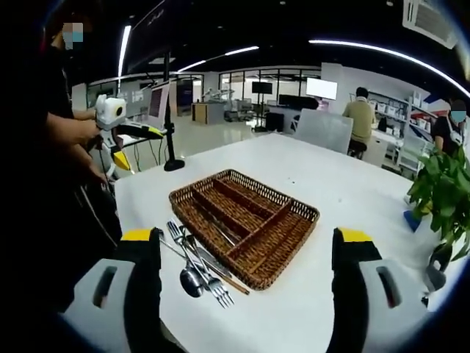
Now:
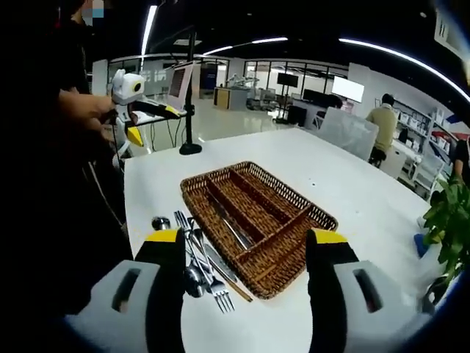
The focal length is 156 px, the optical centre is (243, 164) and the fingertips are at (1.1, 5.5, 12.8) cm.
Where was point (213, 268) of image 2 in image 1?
[208, 268]
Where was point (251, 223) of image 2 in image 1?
[237, 223]
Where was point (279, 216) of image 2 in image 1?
[262, 214]
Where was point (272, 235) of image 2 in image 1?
[257, 231]
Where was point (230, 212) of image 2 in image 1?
[217, 216]
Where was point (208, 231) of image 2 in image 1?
[199, 234]
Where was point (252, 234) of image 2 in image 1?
[240, 233]
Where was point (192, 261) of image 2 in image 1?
[188, 263]
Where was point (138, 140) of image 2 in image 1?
[124, 165]
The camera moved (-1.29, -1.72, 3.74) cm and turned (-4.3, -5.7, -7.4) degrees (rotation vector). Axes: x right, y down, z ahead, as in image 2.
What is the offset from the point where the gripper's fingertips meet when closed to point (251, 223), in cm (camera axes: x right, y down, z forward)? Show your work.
Match in image 1: (237, 223)
Lens distortion: too large to triangulate
Depth by eye ~ 31.2 cm
Right of the camera ~ 1.6 cm
Down from the camera ~ 12.7 cm
From the fingertips = (right, down, depth) - fingertips = (1.6, 12.7, 31.2) - (1.1, 5.5, 12.8) = (0.5, 7.2, 18.4) cm
If I closed now, would that point be between the fingertips? no
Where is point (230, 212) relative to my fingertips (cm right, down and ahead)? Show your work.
Match in image 1: (217, 216)
Lens distortion: too large to triangulate
Depth by eye ~ 37.1 cm
Right of the camera ~ -3.4 cm
Down from the camera ~ 11.9 cm
From the fingertips = (right, down, depth) - fingertips = (-3.4, 11.9, 37.1) - (1.1, 5.5, 12.8) = (-4.5, 6.4, 24.3) cm
If I closed now, would that point be between the fingertips? no
